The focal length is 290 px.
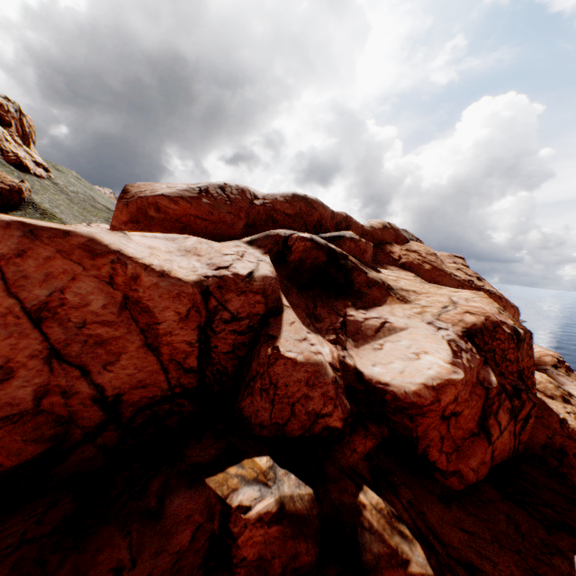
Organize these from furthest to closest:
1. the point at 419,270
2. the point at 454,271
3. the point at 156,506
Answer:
the point at 454,271 → the point at 419,270 → the point at 156,506

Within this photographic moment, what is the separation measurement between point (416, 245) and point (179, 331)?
29911 mm

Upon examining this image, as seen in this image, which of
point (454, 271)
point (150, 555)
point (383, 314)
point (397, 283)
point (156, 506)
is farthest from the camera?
point (454, 271)

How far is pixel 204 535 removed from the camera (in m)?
9.94

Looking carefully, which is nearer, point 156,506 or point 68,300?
point 156,506

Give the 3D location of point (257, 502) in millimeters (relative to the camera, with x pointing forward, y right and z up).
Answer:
(9516, -996, -7092)

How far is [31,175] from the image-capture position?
59250 millimetres

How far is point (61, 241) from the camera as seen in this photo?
42.5 ft

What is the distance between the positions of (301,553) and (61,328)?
12790 millimetres

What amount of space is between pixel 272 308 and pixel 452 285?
23863 millimetres

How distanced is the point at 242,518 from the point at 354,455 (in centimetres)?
562

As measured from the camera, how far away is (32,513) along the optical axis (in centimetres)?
1034

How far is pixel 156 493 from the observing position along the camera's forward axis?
11.0m

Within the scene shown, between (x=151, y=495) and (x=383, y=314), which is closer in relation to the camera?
(x=151, y=495)

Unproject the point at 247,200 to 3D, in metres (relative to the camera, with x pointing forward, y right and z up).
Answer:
(25.86, -3.60, 7.88)

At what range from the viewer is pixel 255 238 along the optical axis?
2188 centimetres

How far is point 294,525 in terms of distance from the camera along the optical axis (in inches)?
374

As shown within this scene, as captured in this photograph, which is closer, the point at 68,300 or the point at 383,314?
the point at 68,300

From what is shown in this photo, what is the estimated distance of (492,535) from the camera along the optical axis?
39.2ft

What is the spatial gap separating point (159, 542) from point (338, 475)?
6.77 m

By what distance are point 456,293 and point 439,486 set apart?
46.1ft

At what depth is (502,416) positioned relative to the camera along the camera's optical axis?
1547cm

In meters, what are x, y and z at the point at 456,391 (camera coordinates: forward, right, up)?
(13.58, 7.96, -4.90)
